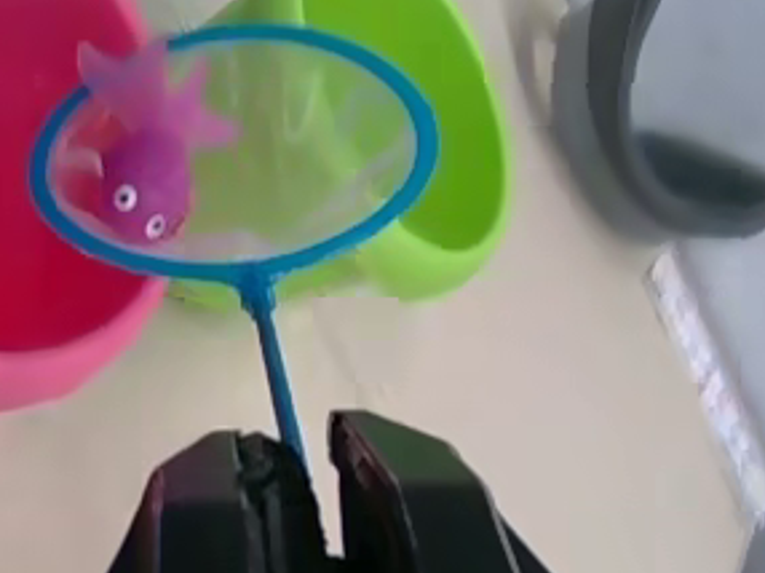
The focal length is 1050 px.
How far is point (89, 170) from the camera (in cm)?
19.0
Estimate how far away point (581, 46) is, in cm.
59.3
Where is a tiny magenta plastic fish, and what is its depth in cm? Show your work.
Pixel: (164, 121)
Edges: (108, 145), (235, 131)
Span in the image = sqrt((235 - 108)^2 + (145 - 131)^2) = 128 px
True span ≈ 2.4 cm
Depth = focal length * true span / span in the image = 1050 * 2.4 / 128 = 19.7 cm
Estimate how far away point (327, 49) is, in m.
0.199
